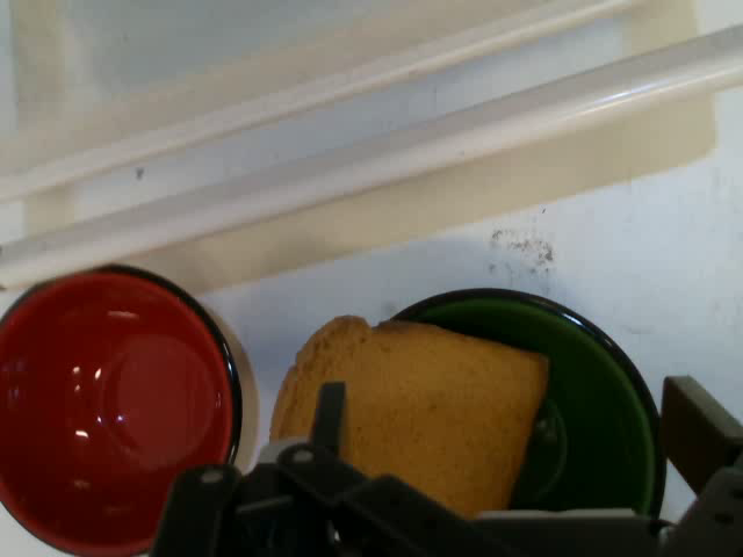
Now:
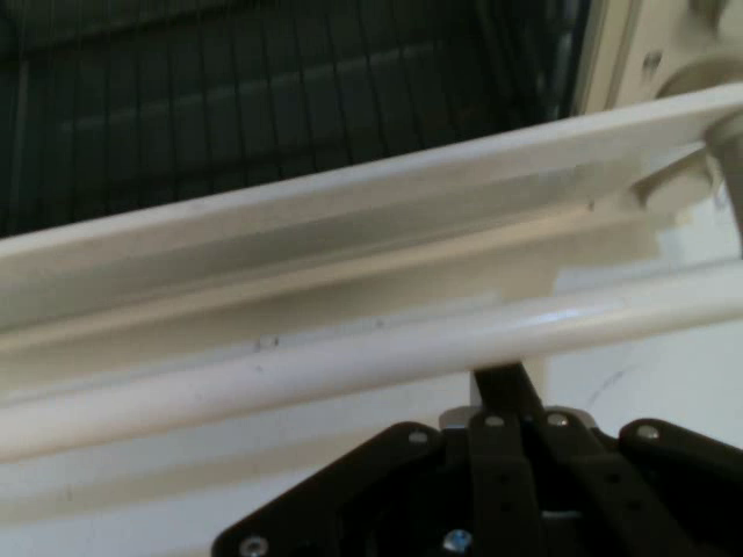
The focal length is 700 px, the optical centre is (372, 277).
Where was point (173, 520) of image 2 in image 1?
[235, 51]
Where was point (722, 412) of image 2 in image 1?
out of view
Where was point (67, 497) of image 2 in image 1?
[130, 45]
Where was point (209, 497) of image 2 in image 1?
[266, 25]
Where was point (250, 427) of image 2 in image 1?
out of view
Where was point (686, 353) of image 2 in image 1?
out of view
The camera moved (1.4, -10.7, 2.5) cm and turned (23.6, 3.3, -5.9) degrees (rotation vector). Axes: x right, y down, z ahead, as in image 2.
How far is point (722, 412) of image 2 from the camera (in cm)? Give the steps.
Match in image 1: out of view, so can't triangulate
Depth by eye: about 39.7 cm
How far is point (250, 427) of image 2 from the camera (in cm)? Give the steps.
Match in image 1: out of view, so can't triangulate
Depth by eye: about 43.3 cm
